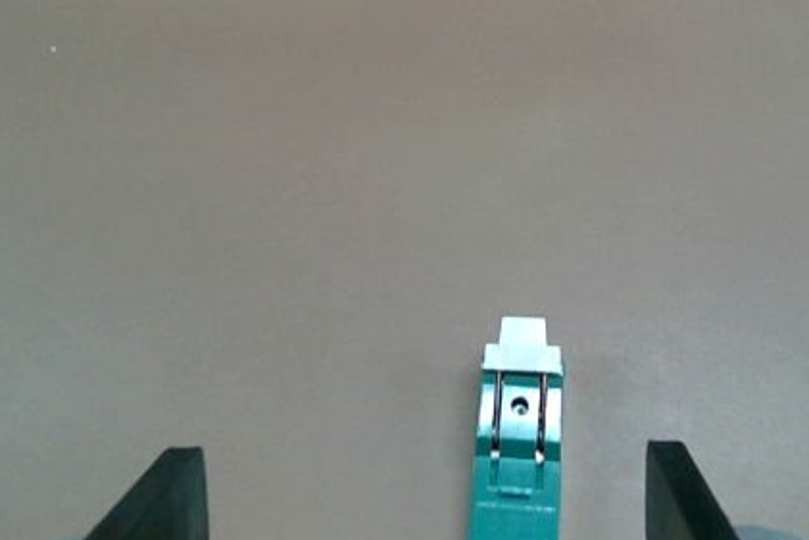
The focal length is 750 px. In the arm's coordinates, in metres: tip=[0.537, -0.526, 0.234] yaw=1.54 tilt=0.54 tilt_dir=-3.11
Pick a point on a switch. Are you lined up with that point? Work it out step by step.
Switch: pixel (515, 498)
Spot straight below the gripper: (477, 497)
Gap right in the picture ≈ 0.018 m
Gap up in the picture ≈ 0.000 m
Picture right, in the arm's axes = (cos(yaw), sin(yaw)) = (cos(1.54), sin(1.54)) = (0.031, 1.000)
Picture up, in the arm's axes = (-sin(yaw), cos(yaw)) = (-1.000, 0.031)
Move = gap right * picture right + gap up * picture up = 0.018 * (0.031, 1.000) + 0.000 * (-1.000, 0.031) = (0.001, 0.018) m
Target = tip + move = (0.537, -0.526) + (0.001, 0.018) = (0.538, -0.508) m
Length of the move = sqrt(0.001^2 + 0.018^2) = 0.018 m
Lined up (within 0.02 m)? 0.018 < 0.02, so yes
